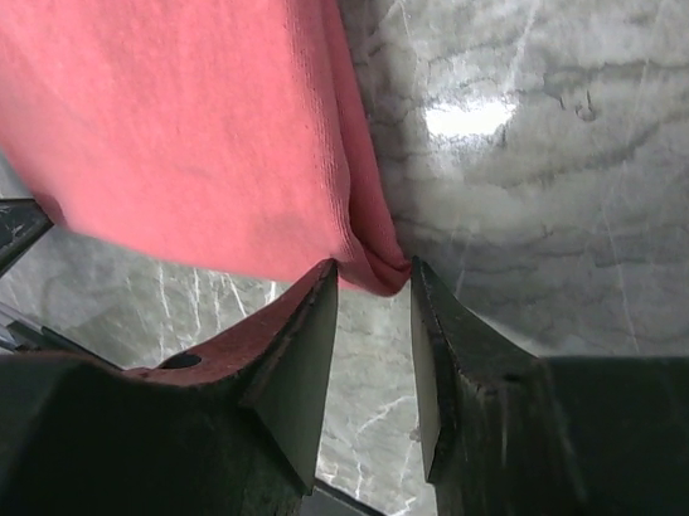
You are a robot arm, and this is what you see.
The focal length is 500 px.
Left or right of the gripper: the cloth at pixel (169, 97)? left
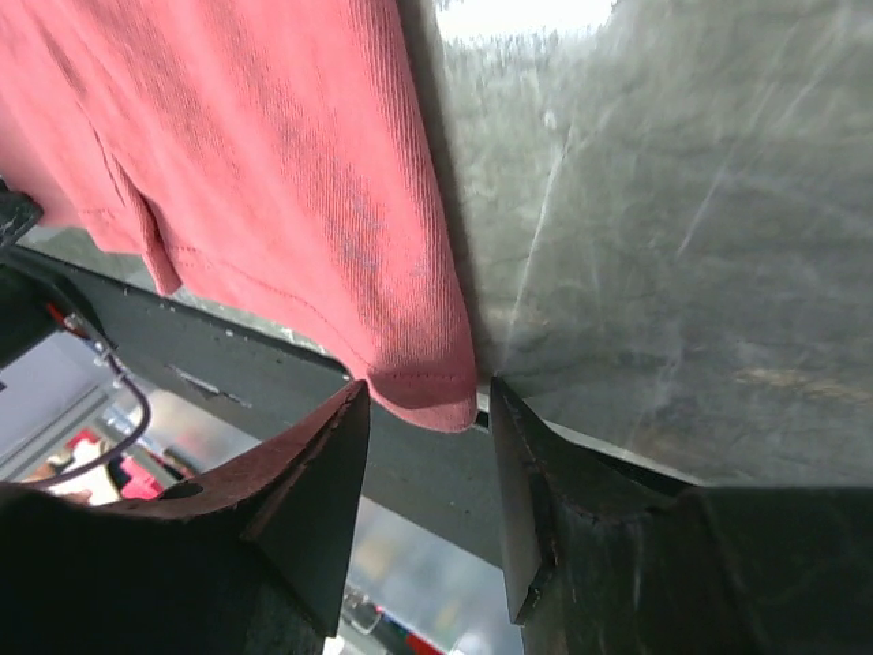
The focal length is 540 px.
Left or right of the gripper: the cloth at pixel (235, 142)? left
